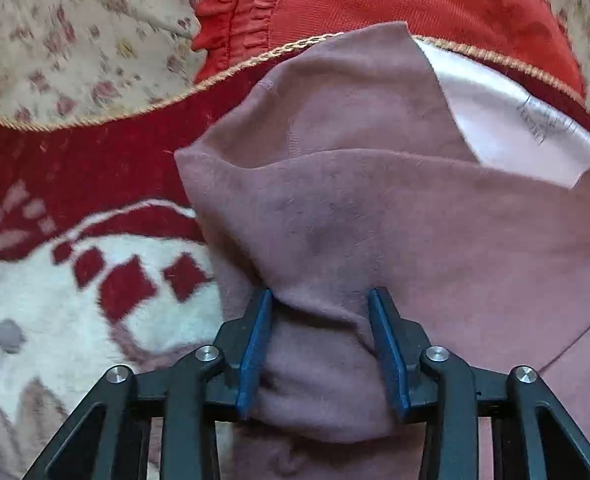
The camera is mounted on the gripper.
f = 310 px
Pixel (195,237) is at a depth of fifteen centimetres.
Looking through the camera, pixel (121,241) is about fifteen centimetres away.
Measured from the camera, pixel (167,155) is eighteen centimetres away.
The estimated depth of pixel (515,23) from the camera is fifteen centimetres.
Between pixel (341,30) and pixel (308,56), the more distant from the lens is pixel (341,30).
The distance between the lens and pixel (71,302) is thirteen centimetres.
